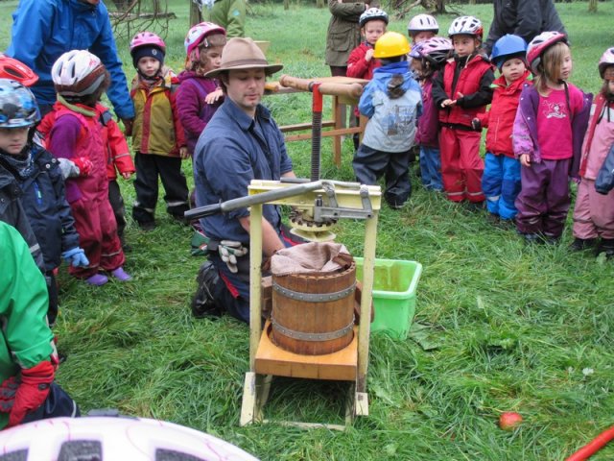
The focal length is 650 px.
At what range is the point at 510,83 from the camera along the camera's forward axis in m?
5.69

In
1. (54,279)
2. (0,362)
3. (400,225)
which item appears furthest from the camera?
(400,225)

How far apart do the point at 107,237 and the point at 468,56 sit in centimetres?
373

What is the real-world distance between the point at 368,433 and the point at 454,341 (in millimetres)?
1072

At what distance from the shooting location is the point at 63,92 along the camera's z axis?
4344 mm

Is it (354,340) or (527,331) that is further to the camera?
(527,331)

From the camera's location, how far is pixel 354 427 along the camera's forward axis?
3111 mm

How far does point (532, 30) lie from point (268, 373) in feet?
16.7

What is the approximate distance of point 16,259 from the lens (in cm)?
221

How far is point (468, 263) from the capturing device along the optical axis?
514 cm

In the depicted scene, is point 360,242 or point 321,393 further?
point 360,242

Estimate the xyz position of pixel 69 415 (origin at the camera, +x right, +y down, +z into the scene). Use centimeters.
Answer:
(-99, 77, 273)

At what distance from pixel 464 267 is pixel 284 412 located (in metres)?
2.29

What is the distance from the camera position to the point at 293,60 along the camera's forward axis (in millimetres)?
16453

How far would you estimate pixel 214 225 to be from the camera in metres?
3.88

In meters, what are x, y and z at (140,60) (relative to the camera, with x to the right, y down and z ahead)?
(-1.39, -1.41, 5.46)

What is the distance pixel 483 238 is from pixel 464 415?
258 cm

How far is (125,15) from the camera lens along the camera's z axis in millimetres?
8391

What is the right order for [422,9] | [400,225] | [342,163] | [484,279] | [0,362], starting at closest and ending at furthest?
[0,362]
[484,279]
[400,225]
[342,163]
[422,9]

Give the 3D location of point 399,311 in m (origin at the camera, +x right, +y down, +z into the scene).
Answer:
(0.54, 0.47, 3.78)

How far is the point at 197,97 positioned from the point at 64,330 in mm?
2291

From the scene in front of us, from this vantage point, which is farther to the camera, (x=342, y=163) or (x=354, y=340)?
(x=342, y=163)

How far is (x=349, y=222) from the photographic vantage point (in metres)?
5.98
